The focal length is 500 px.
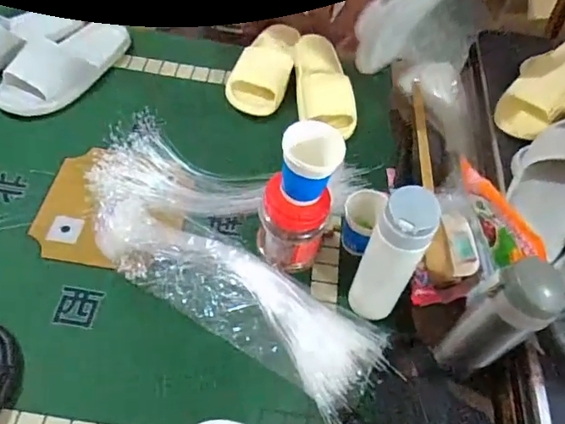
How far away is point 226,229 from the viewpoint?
2.580ft

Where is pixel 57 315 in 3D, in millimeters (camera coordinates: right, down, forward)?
(-305, 141, 680)

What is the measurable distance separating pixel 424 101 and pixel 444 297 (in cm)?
42.8

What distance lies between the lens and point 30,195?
0.791 meters

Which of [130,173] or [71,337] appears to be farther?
[130,173]

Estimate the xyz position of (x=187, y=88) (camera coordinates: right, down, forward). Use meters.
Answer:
(-0.183, -0.238, 0.972)

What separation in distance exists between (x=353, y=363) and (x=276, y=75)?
0.544 meters

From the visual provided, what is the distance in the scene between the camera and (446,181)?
2.906 ft

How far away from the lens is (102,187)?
0.787 metres

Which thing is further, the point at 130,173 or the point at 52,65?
the point at 52,65

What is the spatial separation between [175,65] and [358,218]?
518mm

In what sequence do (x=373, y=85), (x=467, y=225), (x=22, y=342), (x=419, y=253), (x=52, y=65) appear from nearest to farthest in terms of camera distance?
1. (x=419, y=253)
2. (x=22, y=342)
3. (x=467, y=225)
4. (x=52, y=65)
5. (x=373, y=85)

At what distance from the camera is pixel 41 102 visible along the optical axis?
2.848 feet

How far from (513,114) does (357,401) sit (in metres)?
0.513

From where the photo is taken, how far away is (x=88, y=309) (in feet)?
2.267

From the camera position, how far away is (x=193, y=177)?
2.760 ft

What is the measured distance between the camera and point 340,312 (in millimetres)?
700

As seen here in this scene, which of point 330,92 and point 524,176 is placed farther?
point 330,92

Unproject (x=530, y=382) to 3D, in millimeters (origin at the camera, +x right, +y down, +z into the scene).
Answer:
(291, 199, 594)

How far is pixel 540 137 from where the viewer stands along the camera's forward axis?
72.3cm

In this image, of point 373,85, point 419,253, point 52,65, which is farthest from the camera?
point 373,85

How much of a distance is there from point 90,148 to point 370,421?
0.606m

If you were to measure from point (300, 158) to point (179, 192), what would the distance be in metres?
0.271
